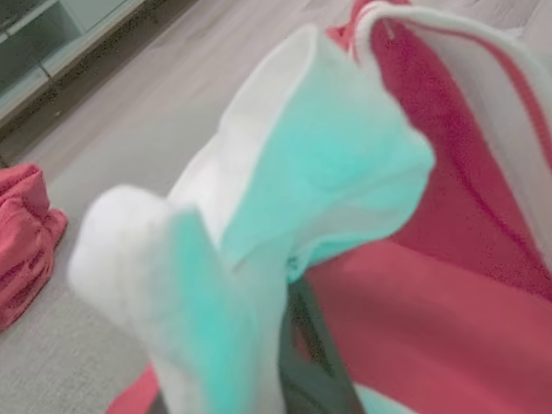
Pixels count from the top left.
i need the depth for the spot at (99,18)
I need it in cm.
It's 207.1 centimetres away.

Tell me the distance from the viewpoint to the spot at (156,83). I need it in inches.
72.3 inches.

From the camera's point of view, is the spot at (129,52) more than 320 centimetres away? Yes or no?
No

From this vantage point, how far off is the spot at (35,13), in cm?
192.7 centimetres from the camera.

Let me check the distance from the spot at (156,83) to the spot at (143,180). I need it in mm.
Close to 1508 millimetres.

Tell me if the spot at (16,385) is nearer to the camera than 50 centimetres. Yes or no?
Yes

